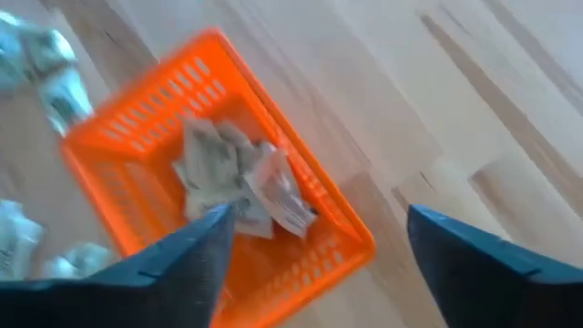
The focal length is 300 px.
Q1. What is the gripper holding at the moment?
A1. Nothing that can be seen.

Q2. Which of the spot at <175, 238> or the spot at <481, 172> is the shorter distance from the camera?
A2. the spot at <175, 238>

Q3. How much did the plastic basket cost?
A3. I can't tell the basket's price from the photo.

Q4. Compute the norm of the vector from the bin at <138, 147> to the spot at <27, 85>. Say it as you would aloud.
A4. five inches

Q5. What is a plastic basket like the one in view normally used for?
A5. Holding and storing small items.

Q6. Is the spot at <235, 297> nearer than 20 inches to the camera or not? True or false?
A6. true

Q7. Let me know the depth of the spot at <236, 19>. Say it as you would aloud.
A7. nine inches

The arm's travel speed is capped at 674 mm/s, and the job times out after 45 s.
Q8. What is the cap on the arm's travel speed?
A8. The arm's travel speed is capped at 674 mm/s.

